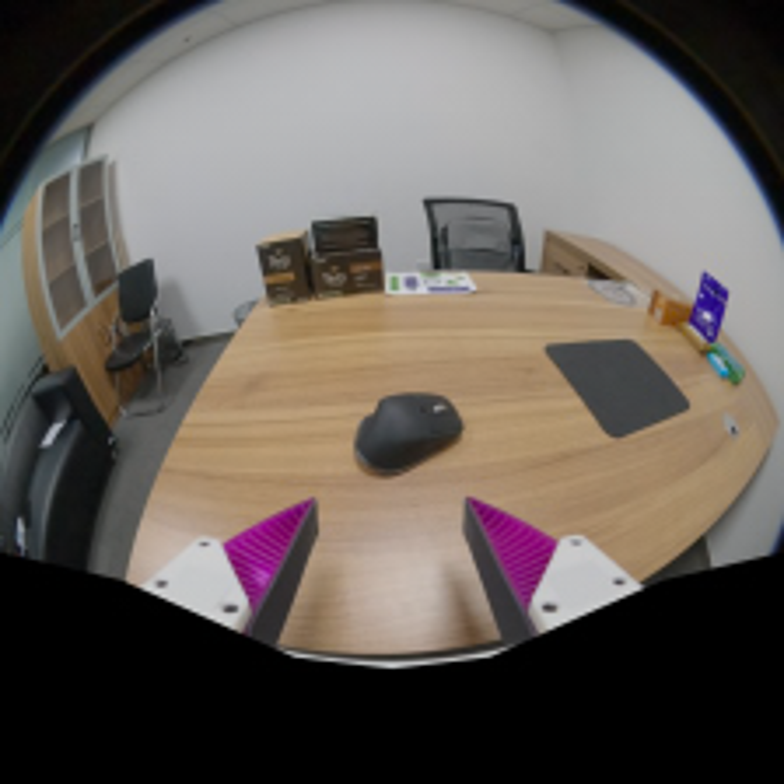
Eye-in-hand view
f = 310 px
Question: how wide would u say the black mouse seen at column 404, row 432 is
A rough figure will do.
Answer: 0.07 meters

